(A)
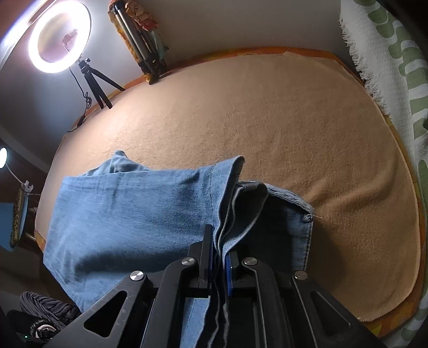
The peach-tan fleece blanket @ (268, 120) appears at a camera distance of 22 cm.
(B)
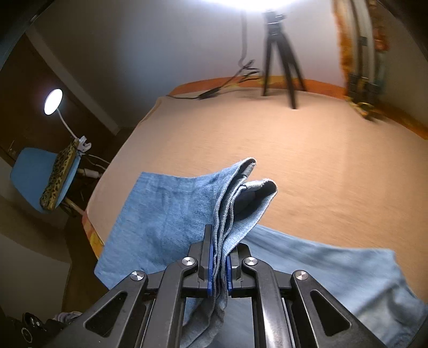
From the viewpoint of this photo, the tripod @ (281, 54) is 21 cm away.
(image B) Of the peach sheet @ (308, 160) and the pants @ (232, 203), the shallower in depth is the pants.
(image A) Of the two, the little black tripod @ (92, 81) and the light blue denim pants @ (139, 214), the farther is the little black tripod.
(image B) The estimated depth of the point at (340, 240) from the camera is 15 cm.
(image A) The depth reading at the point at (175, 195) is 15 cm.
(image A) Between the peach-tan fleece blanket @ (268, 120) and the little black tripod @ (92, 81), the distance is 51 cm.
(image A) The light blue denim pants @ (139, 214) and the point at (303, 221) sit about 16 cm from each other.
